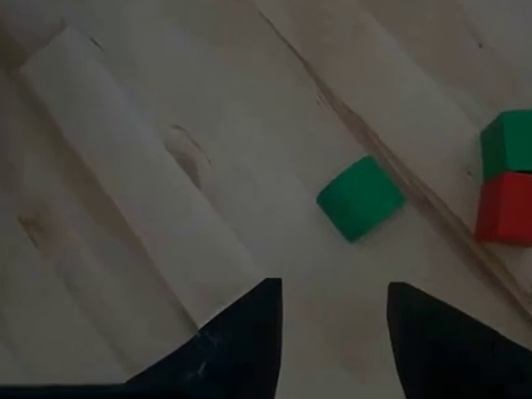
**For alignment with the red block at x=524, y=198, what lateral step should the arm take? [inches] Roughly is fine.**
right by 4

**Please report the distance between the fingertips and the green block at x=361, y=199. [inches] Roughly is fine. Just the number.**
4

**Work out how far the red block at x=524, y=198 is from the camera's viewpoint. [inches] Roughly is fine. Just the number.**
8

